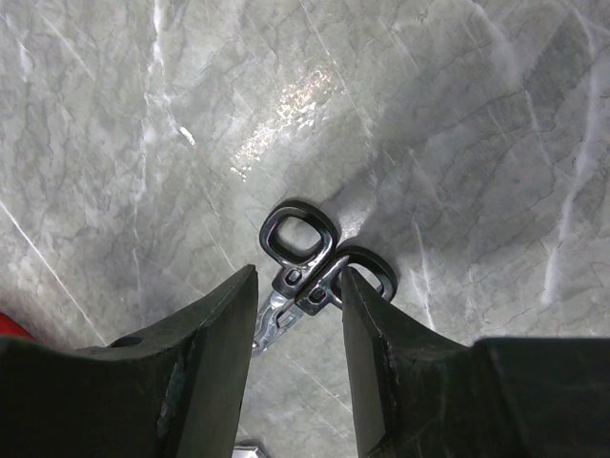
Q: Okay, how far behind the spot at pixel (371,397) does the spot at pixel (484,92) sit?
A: 1.5 inches
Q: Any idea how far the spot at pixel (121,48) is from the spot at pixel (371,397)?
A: 6.1 inches
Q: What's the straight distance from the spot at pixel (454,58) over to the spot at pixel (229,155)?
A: 3.6 inches
